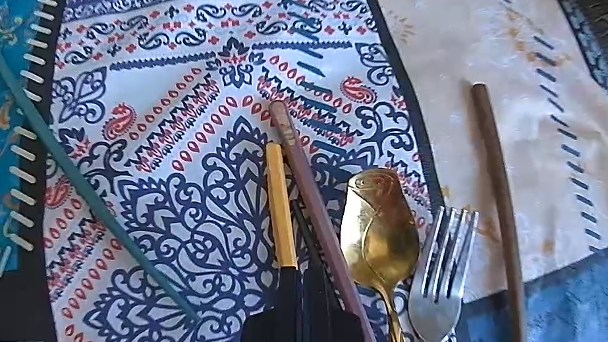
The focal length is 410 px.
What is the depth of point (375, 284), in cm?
15.5
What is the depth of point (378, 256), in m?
0.155
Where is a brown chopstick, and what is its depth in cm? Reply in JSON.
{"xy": [487, 125], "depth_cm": 18.3}
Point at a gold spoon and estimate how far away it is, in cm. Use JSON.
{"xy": [377, 229], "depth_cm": 15.5}
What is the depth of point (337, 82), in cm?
18.3
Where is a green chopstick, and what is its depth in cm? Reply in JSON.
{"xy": [8, 74], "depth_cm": 15.3}
